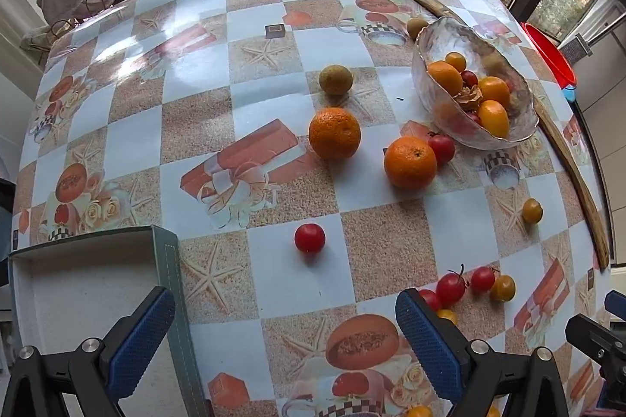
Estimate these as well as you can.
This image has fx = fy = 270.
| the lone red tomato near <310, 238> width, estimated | 20 mm |
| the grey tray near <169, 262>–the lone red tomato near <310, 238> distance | 95 mm |
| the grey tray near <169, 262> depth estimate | 164 mm |
